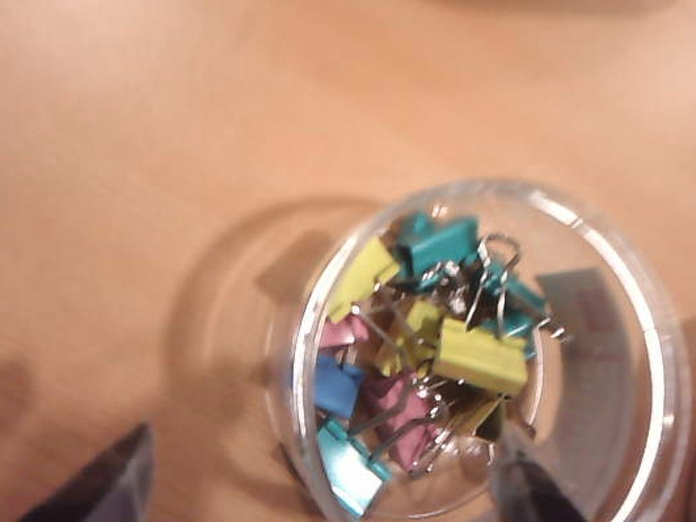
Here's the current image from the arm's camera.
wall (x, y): Wall not found.
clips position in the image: (476, 354)
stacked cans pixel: Stacked cans not visible.
